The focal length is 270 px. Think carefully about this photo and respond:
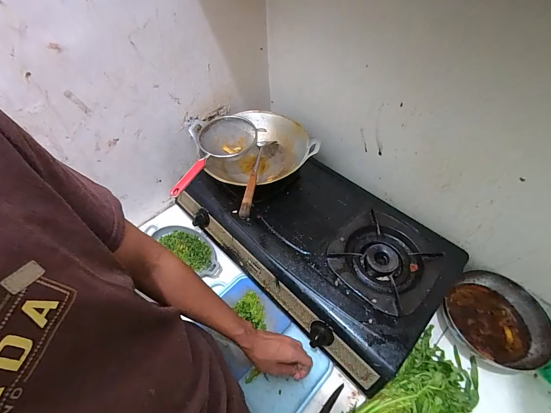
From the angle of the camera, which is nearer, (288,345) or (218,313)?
(218,313)

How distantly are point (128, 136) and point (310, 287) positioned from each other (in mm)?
566

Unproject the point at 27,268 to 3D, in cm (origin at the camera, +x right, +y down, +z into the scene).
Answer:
(-17.1, 4.2, 18.4)

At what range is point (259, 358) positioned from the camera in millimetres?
525

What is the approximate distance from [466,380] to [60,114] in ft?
3.31

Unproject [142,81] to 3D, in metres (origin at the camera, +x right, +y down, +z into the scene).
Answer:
(-0.308, -0.289, 0.615)

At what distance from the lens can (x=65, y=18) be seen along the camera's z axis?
475 millimetres

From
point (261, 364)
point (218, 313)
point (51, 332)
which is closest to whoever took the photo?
point (51, 332)

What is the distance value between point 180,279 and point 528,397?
736 millimetres

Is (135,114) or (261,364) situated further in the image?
(135,114)

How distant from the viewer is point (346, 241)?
662 mm

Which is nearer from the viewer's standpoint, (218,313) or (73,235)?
(73,235)

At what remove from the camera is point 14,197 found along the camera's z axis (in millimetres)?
196

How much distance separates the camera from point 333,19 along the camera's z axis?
43.5cm

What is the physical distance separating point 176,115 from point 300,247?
47.6cm

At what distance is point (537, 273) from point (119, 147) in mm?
978

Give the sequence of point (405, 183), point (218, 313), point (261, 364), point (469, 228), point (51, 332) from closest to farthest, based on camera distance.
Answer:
1. point (51, 332)
2. point (218, 313)
3. point (261, 364)
4. point (469, 228)
5. point (405, 183)

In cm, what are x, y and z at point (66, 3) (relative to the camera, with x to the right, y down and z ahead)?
(-37.0, -36.1, 46.8)

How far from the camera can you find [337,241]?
2.166ft

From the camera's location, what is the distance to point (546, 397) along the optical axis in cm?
57.4

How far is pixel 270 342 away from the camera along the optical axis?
53.8cm

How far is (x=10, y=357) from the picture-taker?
0.17 metres

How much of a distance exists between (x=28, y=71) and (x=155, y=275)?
0.44 m
